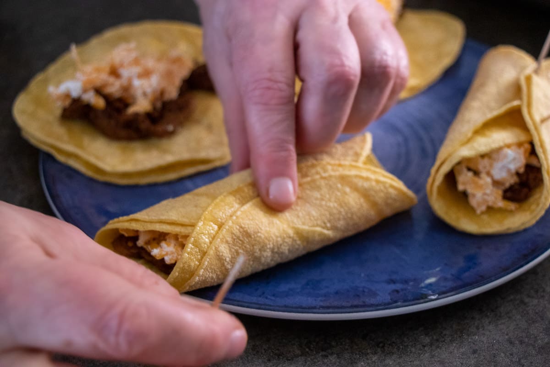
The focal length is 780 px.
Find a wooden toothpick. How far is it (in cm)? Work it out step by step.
Pixel: (228, 281)
Opposite edges: (214, 308), (244, 255)
Span in the image = sqrt((244 - 214)^2 + (308 - 255)^2) = 61 px
Real span: about 2.2 cm
Distance from the camera = focal length * real span / span in the image = 780 * 2.2 / 61 = 28.1 cm
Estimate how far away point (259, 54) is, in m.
0.37
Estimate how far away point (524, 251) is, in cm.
37.8
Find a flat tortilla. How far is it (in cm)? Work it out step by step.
Pixel: (126, 154)
Opposite edges: (13, 110), (222, 120)
Span in the image = sqrt((222 - 13)^2 + (120 - 110)^2) = 209 px
Real span: about 12.2 cm
Distance from the camera = focal length * real span / span in the image = 780 * 12.2 / 209 = 45.5 cm
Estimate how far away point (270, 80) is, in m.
0.36
